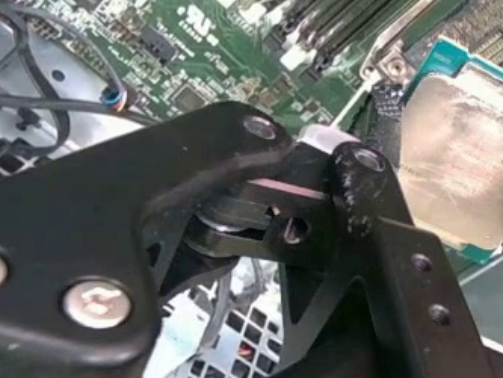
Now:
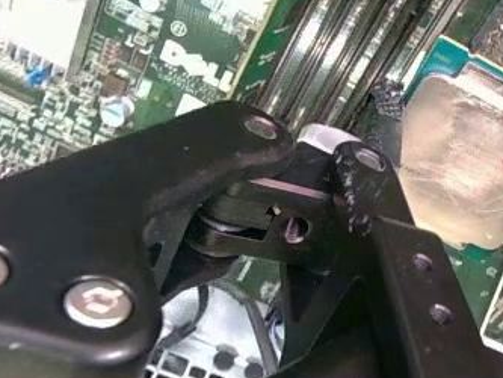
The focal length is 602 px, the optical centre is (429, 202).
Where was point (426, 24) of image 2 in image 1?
out of view
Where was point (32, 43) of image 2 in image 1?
out of view
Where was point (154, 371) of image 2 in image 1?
hidden
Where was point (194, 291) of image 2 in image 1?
hidden
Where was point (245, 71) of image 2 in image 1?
out of view
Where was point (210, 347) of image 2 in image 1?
hidden
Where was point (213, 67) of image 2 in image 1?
out of view
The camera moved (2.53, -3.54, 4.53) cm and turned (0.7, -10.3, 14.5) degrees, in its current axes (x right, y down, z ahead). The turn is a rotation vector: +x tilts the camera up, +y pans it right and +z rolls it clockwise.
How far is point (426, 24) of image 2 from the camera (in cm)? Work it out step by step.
In image 1: out of view, so can't triangulate
Estimated depth ≈ 19.6 cm
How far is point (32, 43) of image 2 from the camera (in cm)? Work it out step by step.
In image 1: out of view, so can't triangulate
Estimated depth ≈ 19.4 cm
